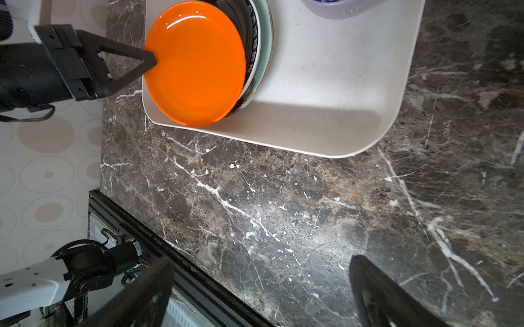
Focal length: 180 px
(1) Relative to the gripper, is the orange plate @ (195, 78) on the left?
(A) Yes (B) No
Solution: (A) Yes
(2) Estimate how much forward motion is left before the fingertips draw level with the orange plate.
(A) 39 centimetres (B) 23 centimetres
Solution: (B) 23 centimetres
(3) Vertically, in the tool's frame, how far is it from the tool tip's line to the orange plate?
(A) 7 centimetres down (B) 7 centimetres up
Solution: (B) 7 centimetres up
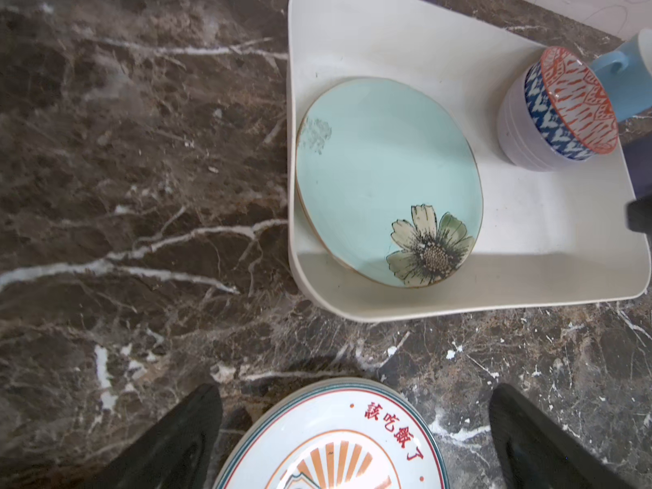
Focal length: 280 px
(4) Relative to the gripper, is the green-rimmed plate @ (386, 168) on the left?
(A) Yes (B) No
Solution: (B) No
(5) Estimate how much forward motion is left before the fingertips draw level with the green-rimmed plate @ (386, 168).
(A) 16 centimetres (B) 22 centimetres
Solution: (B) 22 centimetres
